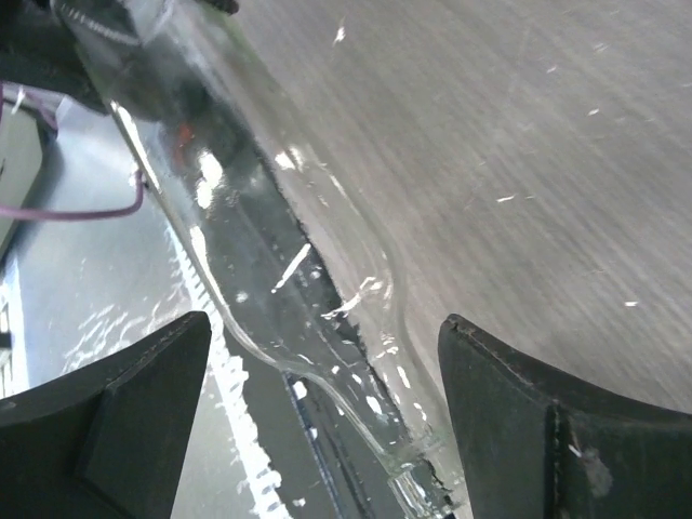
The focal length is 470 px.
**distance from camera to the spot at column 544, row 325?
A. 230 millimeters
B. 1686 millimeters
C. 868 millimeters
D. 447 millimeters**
A. 230 millimeters

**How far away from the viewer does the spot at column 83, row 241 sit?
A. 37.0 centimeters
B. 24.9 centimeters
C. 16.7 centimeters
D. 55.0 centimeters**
D. 55.0 centimeters

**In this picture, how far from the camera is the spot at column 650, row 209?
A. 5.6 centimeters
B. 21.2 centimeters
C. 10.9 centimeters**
B. 21.2 centimeters

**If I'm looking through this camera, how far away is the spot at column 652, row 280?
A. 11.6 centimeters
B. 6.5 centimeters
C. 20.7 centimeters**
C. 20.7 centimeters

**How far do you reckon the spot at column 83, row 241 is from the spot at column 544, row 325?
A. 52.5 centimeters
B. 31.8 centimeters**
A. 52.5 centimeters

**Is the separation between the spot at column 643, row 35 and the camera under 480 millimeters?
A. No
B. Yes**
B. Yes

